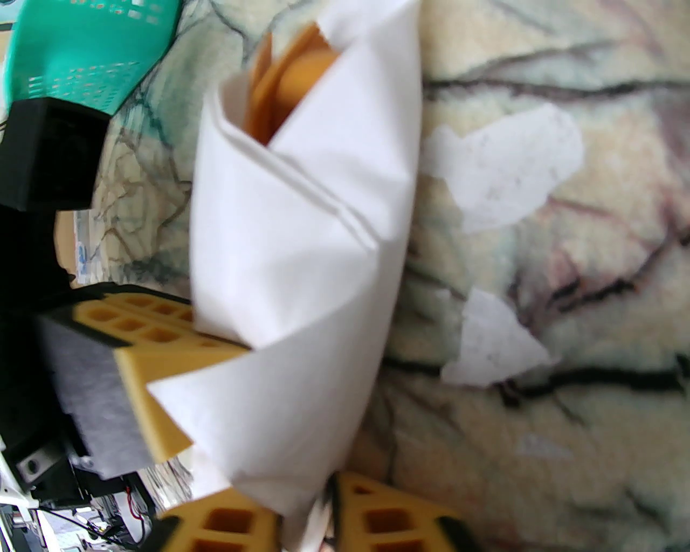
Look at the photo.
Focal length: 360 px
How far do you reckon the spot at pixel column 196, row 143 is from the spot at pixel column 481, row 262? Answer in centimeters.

13.4

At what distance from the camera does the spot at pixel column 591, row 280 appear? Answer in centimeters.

4.8

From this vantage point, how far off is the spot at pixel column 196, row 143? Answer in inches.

5.9

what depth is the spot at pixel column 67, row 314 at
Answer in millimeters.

93

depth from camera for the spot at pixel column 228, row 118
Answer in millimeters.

81

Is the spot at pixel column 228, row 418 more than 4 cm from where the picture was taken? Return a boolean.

true

